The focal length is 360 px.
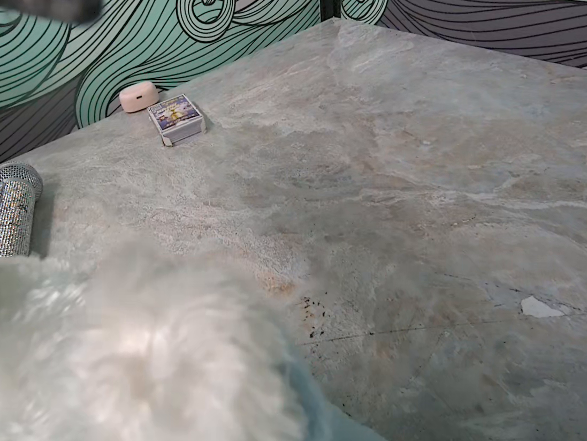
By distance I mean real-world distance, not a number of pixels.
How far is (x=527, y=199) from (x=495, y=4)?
348 millimetres

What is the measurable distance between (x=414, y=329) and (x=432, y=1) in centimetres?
54.2

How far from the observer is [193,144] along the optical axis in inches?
17.76

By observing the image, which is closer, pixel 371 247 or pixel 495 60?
pixel 371 247

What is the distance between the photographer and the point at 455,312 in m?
0.257

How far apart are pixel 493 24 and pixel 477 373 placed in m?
0.499

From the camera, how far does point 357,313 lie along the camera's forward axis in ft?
0.858

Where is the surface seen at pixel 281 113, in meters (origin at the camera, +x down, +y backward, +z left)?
(-0.131, -0.481, 0.018)

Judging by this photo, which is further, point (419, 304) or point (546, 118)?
point (546, 118)

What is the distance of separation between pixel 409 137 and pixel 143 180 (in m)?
0.299

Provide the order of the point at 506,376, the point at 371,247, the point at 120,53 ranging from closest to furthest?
1. the point at 506,376
2. the point at 371,247
3. the point at 120,53

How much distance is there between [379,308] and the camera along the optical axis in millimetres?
263

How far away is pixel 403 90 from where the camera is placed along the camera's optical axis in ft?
1.581

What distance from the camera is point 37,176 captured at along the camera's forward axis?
0.384 m

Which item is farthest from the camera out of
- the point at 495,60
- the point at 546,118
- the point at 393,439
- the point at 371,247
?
the point at 495,60

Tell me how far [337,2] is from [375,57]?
9.98 inches

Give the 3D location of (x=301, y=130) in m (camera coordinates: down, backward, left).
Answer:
(-0.101, -0.445, -0.007)

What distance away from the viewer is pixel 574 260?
280 millimetres

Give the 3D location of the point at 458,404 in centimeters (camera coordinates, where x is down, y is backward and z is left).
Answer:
(9.6, -21.6, -8.9)

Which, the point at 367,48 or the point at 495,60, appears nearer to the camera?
the point at 495,60

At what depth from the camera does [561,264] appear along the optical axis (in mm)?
278

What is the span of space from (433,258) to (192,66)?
54.3cm

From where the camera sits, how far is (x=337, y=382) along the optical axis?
0.228 m
